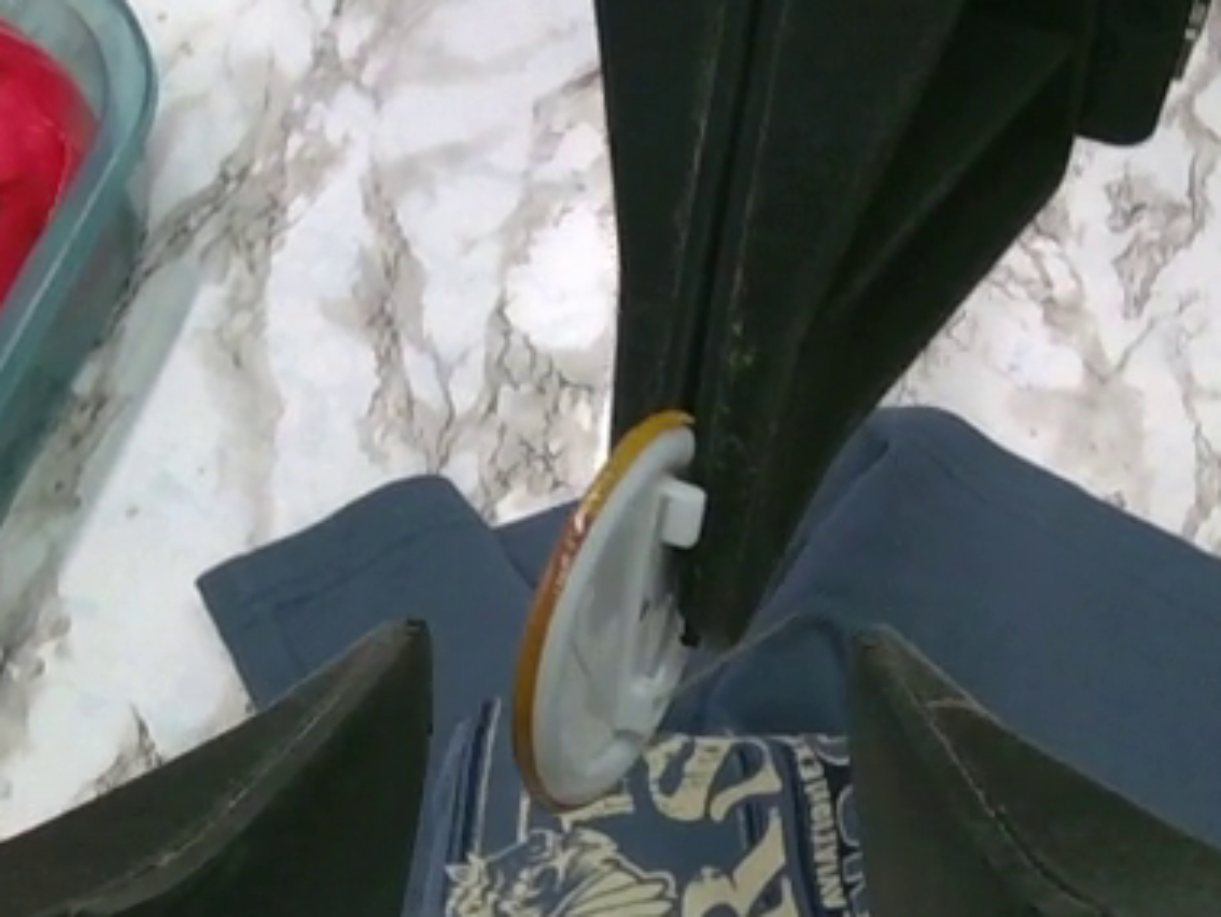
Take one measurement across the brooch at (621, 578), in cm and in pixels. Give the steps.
Real size ≈ 4.1 cm
Endpoints: (564, 808), (663, 411)
Size in pixels = √((663 - 564)² + (808 - 411)²) = 409 px
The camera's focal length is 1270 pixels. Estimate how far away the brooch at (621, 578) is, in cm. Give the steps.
Depth = focal length · real size / size in pixels = 1270 · 4.1 / 409 = 12.7 cm
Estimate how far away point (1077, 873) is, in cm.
7.9
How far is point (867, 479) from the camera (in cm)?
45.6
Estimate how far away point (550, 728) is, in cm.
12.0
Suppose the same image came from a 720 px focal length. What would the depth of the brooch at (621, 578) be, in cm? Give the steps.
Depth = focal length · real size / size in pixels = 720 · 4.1 / 409 = 7.2 cm
